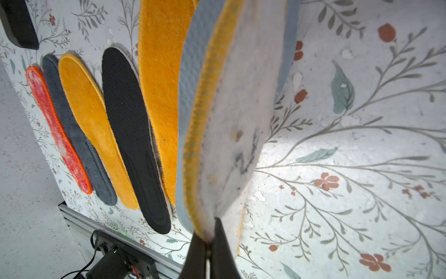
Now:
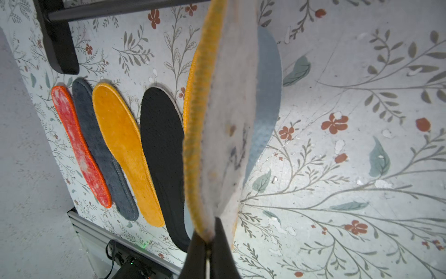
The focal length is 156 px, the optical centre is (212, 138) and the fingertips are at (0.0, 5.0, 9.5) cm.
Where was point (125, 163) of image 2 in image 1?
[95, 140]
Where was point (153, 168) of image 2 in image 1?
[121, 141]
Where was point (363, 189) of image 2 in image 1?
[329, 131]
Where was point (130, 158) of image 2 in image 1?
[99, 133]
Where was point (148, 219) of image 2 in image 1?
[123, 201]
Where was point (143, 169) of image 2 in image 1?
[113, 145]
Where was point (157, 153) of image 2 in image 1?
[122, 124]
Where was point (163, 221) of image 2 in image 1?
[136, 201]
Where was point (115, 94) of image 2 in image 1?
[78, 64]
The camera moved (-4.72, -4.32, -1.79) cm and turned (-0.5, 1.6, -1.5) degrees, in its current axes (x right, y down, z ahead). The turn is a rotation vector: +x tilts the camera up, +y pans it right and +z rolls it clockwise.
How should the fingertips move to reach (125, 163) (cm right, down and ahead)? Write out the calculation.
Same point in image 1: (95, 140)
Lens distortion: small
Without the rotation = (95, 140) rotated by (0.5, -1.6, 1.5) degrees = (88, 135)
Disparity in x = 88 - 125 = -37 px
Pixels from centre = 88 - 212 = -124 px
Depth = (focal length × move right - pixels from centre × move ahead) / disparity = (156 × (-4.72) - (-124) × (-1.79)) / (-37) = (-736.32 - 221.96) / (-37) = -958.28 / (-37) = 25.9 cm
Right of the camera ≈ -14.5 cm
Down from the camera ≈ 3.8 cm
Offset = (right, down, depth) - fingertips = (-14.5, 3.8, 25.9) - (0.0, 5.0, 9.5) = (-14.5, -1.2, 16.4) cm
Between the fingers? no
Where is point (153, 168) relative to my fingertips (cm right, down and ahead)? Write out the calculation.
Same point in image 1: (121, 141)
Lens distortion: small
Without the rotation = (121, 141) rotated by (0.5, -1.6, 1.5) degrees = (115, 137)
Disparity in x = 115 - 153 = -38 px
Pixels from centre = 115 - 212 = -97 px
Depth = (focal length × move right - pixels from centre × move ahead) / disparity = (156 × (-4.72) - (-97) × (-1.79)) / (-38) = (-736.32 - 173.63) / (-38) = -909.95 / (-38) = 23.9 cm
Right of the camera ≈ -9.0 cm
Down from the camera ≈ 4.3 cm
Offset = (right, down, depth) - fingertips = (-9.0, 4.3, 23.9) - (0.0, 5.0, 9.5) = (-9.0, -0.7, 14.4) cm
Between the fingers? no
